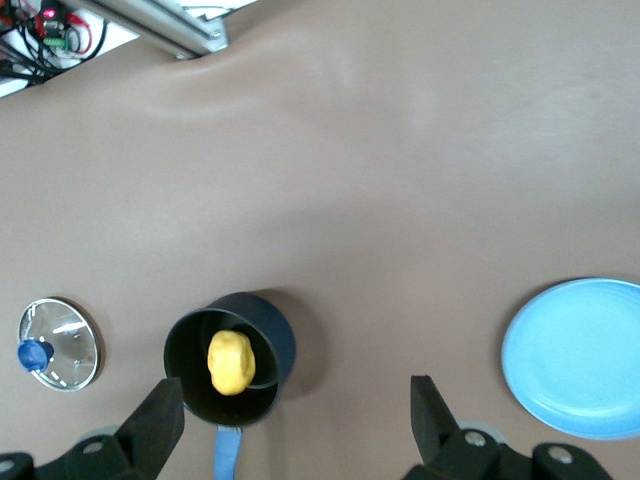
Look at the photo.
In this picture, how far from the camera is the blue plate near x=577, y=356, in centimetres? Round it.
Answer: 47 centimetres.
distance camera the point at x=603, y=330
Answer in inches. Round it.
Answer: Looks like 18 inches.
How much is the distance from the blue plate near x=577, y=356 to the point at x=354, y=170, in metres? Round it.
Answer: I'd say 0.36 metres.
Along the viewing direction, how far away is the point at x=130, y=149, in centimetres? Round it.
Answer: It's roughly 58 centimetres from the lens.
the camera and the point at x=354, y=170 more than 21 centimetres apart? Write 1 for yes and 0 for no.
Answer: 1
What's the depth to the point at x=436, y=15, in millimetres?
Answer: Roughly 447 millimetres.
